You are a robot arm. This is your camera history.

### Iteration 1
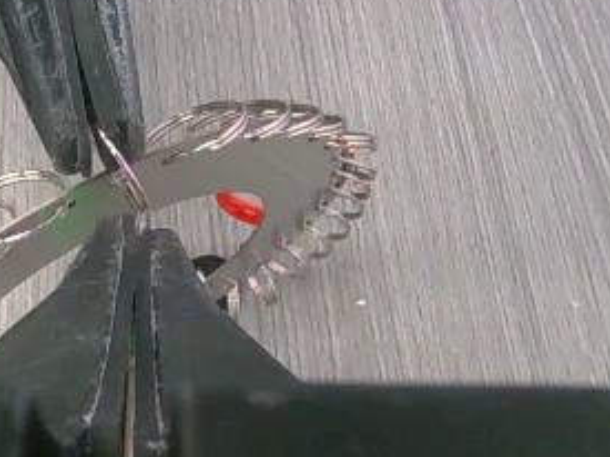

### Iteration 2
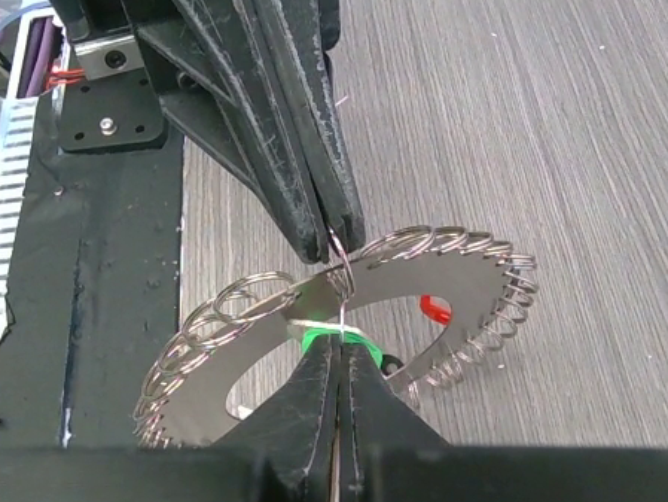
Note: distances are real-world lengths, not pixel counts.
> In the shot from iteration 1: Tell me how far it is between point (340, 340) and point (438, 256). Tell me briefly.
Close to 0.050 meters.
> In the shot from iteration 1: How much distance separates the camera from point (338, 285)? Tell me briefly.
Roughly 0.325 meters from the viewpoint.
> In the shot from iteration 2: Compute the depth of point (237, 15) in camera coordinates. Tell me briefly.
The camera is 0.123 meters from point (237, 15).
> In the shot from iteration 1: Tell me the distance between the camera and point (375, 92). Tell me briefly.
Roughly 0.355 meters from the viewpoint.
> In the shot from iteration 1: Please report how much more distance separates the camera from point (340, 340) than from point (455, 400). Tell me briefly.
Point (340, 340) is farther by 0.282 meters.
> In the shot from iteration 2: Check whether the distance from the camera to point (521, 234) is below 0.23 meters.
No
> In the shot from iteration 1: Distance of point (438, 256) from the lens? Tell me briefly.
Estimated at 0.335 meters.
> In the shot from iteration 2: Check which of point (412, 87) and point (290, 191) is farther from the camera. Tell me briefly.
Point (412, 87) sits farther back.
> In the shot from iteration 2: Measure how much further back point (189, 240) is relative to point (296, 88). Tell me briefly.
Point (189, 240) is farther by 0.223 meters.
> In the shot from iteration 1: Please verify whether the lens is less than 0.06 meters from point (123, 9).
No
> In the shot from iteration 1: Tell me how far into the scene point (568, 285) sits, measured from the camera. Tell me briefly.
About 0.340 meters.
